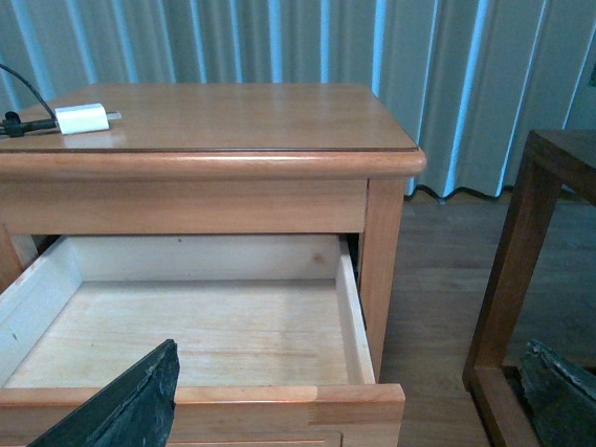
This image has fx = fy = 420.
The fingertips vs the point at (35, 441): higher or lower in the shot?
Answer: higher
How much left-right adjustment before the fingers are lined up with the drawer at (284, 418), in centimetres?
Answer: left by 2.3
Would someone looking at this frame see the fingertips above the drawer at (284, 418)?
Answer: yes
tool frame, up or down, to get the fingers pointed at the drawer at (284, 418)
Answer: down
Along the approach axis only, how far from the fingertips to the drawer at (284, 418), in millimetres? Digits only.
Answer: 101
